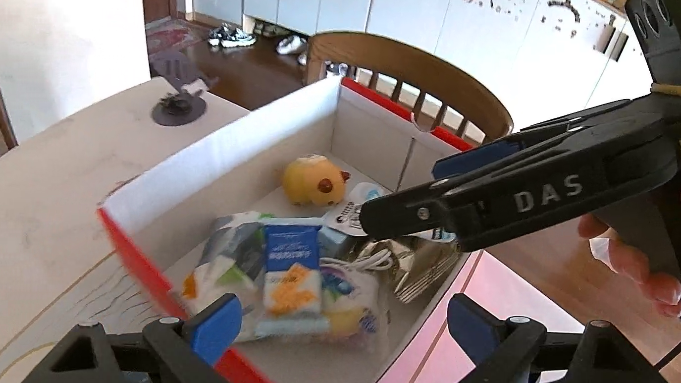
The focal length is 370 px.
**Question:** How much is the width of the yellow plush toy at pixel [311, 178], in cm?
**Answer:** Around 4.6 cm across.

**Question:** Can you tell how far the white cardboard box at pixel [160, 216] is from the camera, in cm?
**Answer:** Estimated at 27.3 cm.

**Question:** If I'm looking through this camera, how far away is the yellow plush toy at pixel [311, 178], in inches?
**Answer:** About 13.3 in from the camera.

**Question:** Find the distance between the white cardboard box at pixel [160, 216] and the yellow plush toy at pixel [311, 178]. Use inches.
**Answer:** 5.5 in or so.

